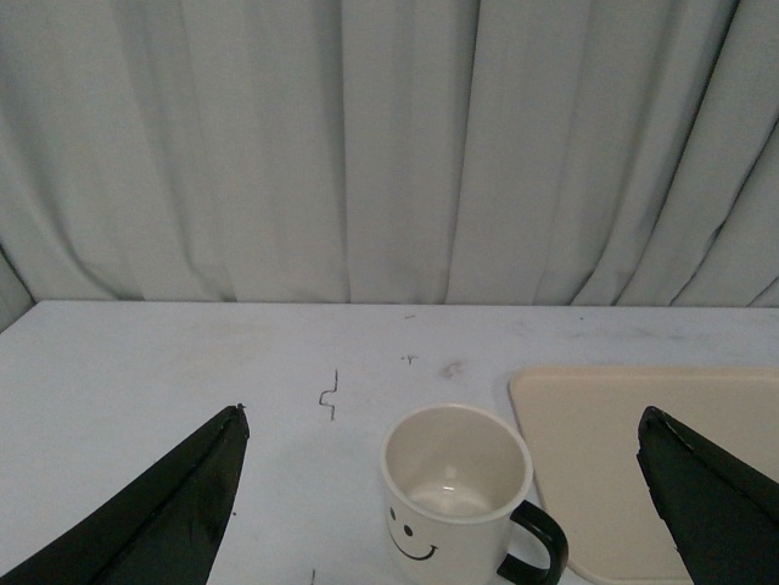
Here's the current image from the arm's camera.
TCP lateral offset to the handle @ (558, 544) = Right by 8.6cm.
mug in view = Yes.
